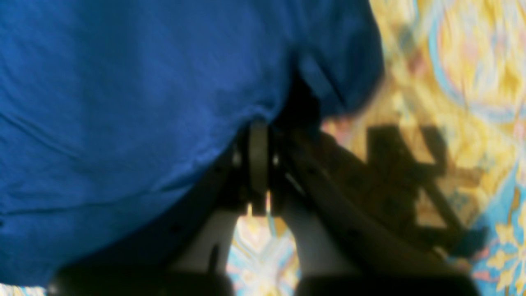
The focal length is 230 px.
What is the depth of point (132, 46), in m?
0.198
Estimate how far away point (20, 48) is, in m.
0.227
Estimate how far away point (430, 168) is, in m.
0.150
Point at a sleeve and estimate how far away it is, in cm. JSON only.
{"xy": [340, 63], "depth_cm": 14.3}
